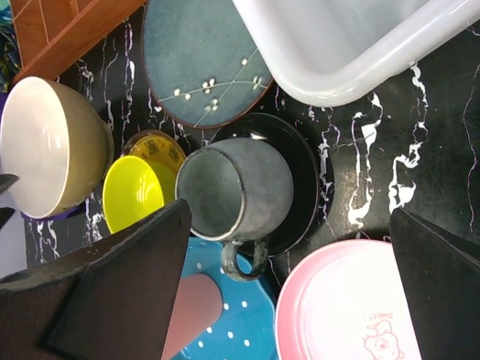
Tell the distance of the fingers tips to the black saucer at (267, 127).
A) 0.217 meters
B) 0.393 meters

A

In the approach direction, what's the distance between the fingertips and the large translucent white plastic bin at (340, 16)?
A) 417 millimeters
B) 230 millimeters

B

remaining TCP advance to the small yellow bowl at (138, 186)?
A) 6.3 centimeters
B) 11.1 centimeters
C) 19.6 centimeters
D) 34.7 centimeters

C

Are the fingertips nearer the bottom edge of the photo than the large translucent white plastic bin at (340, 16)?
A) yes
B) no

A

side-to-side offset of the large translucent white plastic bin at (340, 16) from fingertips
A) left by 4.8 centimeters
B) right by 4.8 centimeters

B

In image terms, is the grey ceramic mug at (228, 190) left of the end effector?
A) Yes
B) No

A

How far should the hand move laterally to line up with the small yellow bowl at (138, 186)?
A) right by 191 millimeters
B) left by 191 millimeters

B

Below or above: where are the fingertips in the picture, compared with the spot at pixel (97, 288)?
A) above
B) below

A

